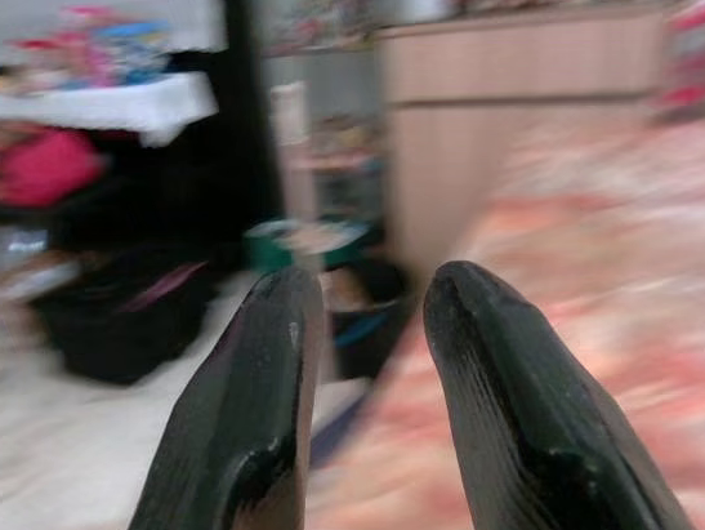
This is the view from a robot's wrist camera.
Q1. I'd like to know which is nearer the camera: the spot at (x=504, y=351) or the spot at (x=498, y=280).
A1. the spot at (x=504, y=351)

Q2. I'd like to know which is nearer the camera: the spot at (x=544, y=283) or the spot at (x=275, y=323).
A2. the spot at (x=275, y=323)

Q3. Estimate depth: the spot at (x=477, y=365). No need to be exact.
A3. 73 millimeters

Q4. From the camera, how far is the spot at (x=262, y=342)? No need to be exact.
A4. 70 millimeters

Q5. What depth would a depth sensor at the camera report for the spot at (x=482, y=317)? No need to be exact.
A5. 78 millimeters

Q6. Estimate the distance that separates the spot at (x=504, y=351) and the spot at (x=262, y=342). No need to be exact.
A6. 32 millimeters

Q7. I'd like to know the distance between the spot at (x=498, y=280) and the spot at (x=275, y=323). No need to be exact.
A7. 40 millimeters

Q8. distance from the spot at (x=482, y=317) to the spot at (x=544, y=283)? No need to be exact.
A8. 327 millimeters

